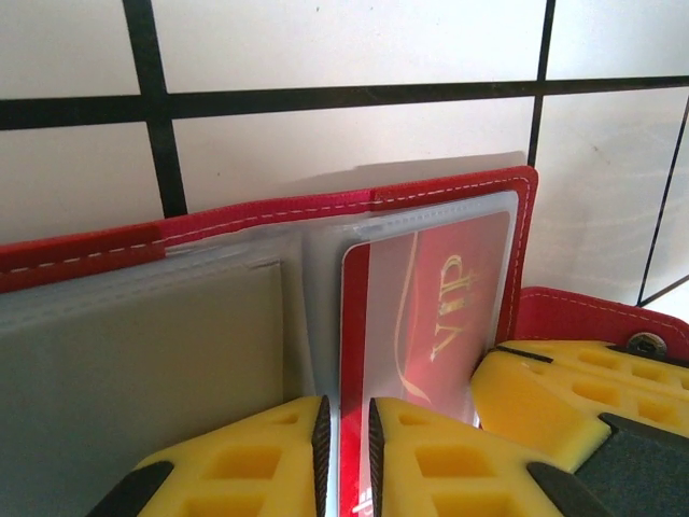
For a person standing opposite the camera and facing it, which side of the grey card @ <140, 365> is the red card @ <431, 302> on from their point of view, left or right? -> left
If the image were rotated 180 degrees, which side of the grey card @ <140, 365> would the red card @ <431, 302> be on, right or left? -> left
